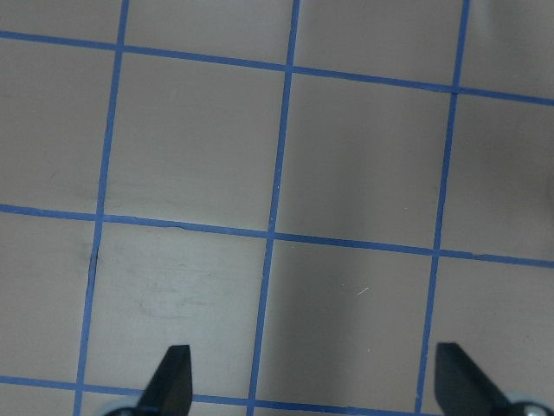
The z-distance from the camera to the spot at (157, 106) is 22.4 inches.
The estimated distance from the spot at (67, 380) to the spot at (379, 344) is 17.5 inches.
The camera is separated from the spot at (379, 344) by 22.9 inches.
Measured point to point, the spot at (490, 238) and the spot at (138, 389) are 21.7 inches apart.
Looking through the camera, the spot at (490, 238) is about 23.2 inches away.
Looking through the camera, the spot at (229, 199) is about 22.5 inches away.
